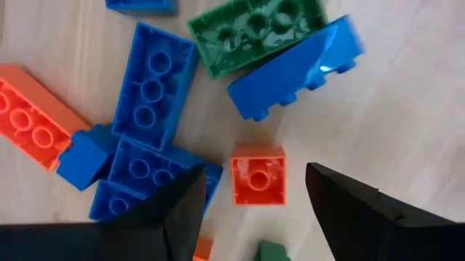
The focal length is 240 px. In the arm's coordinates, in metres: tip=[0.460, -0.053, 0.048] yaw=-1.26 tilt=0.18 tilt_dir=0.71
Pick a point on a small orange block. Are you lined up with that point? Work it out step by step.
Small orange block: at (259, 176)
Spot straight below the gripper: (256, 153)
Error right in the picture ≈ 0.003 m
Error up in the picture ≈ -0.015 m
Picture right, in the arm's axes = (cos(yaw), sin(yaw)) = (cos(-1.26), sin(-1.26)) = (0.306, -0.952)
Picture up, in the arm's axes = (-sin(yaw), cos(yaw)) = (0.952, 0.306)
Move = error right · picture right + error up · picture up = 0.003 · (0.306, -0.952) + (-0.015) · (0.952, 0.306) = (-0.013, -0.007) m
Target = tip + move = (0.460, -0.053) + (-0.013, -0.007) = (0.447, -0.060) m
Distance to move = √((-0.013)² + (-0.007)²) = 0.015 m
Lined up (within 0.02 m)? 0.015 < 0.02, so yes
